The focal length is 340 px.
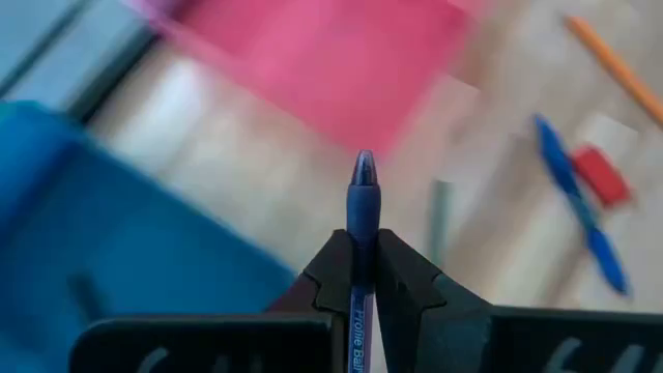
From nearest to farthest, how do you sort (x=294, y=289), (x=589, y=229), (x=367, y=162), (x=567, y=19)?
1. (x=294, y=289)
2. (x=367, y=162)
3. (x=589, y=229)
4. (x=567, y=19)

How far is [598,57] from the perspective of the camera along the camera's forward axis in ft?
0.92

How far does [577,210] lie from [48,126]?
16.67 inches

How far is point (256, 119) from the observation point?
0.30 m

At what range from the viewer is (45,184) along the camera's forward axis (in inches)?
11.42

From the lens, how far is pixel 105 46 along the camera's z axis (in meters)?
0.33

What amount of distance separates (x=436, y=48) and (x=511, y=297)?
215 mm

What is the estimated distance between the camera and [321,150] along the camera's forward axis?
28.4 centimetres

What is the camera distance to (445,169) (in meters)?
0.27

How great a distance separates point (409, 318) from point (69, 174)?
34.5 cm

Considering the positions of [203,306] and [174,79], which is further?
[174,79]

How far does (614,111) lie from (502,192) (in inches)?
4.54

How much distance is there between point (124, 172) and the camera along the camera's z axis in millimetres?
294

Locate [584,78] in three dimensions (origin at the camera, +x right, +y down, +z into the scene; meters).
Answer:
(0.210, -0.093, 0.277)

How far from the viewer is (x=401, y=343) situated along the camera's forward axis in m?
0.07

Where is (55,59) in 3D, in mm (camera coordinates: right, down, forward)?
(-276, -129, 329)

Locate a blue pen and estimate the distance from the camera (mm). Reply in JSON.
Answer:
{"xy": [362, 202], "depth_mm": 94}
